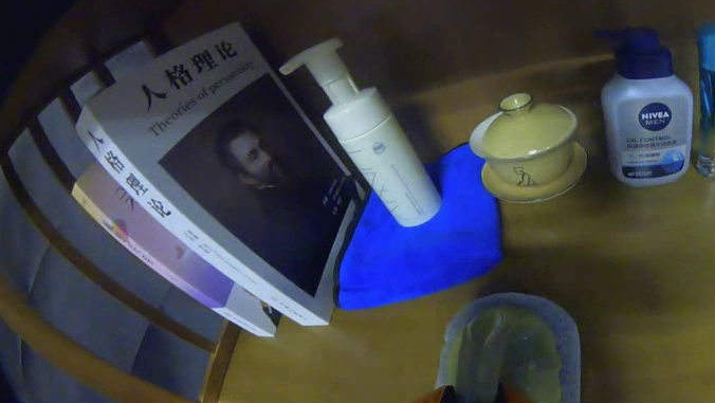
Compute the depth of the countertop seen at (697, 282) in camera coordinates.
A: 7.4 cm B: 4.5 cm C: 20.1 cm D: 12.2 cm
D
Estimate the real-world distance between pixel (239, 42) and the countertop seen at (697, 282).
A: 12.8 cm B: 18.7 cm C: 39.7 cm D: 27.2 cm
C
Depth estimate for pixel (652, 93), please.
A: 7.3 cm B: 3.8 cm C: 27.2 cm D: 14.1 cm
D
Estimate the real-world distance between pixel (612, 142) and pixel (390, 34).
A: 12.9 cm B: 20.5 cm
B
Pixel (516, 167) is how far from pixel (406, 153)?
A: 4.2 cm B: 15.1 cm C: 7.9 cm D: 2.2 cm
C
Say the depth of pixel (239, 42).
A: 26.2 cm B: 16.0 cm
A
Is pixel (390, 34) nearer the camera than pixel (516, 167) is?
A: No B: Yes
A
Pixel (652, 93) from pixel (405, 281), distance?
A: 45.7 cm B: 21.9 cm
B
